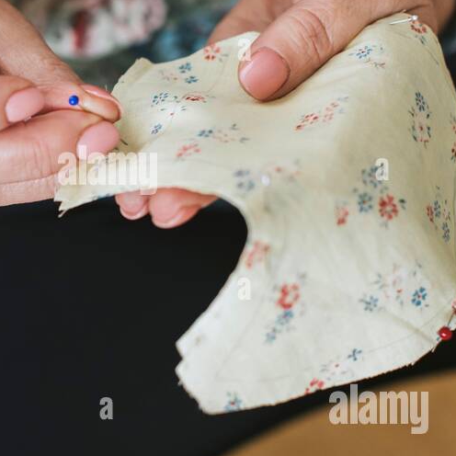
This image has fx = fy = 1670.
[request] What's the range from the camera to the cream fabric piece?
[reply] 24.6 inches
